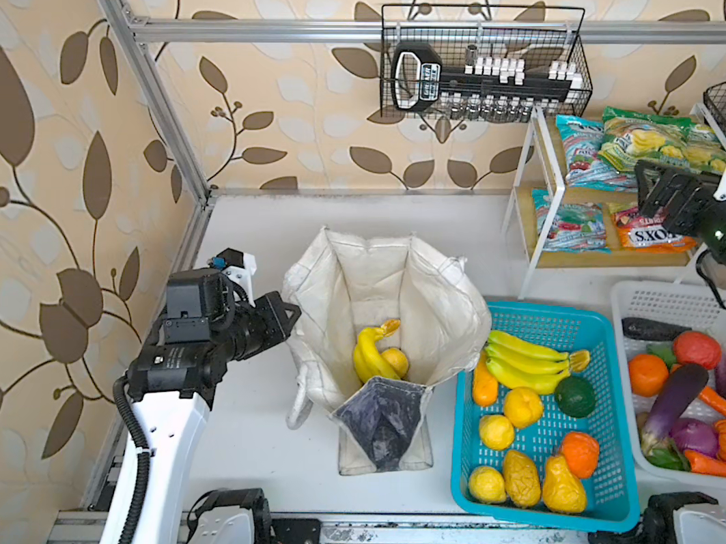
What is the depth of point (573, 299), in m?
1.044
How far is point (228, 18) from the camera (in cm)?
93.6
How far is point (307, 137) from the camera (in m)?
1.137
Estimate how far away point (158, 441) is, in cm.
46.2
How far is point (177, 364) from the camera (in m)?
0.512
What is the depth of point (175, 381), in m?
0.502
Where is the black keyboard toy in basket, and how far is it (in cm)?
(488, 84), 84.2 cm
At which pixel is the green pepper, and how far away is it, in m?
(668, 456), 0.777 m
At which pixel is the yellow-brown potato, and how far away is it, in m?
(521, 474), 0.780 m
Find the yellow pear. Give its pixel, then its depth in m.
(564, 491), 0.747 m
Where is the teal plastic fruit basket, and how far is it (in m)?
(540, 433), 0.869 m
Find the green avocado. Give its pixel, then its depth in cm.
(574, 394), 84.4 cm
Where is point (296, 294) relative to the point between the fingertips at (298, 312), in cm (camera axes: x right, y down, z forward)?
-0.7, -2.7, 1.2
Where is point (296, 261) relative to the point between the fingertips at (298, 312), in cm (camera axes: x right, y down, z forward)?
-0.4, -7.9, 0.0
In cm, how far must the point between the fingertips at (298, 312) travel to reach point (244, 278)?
11.0
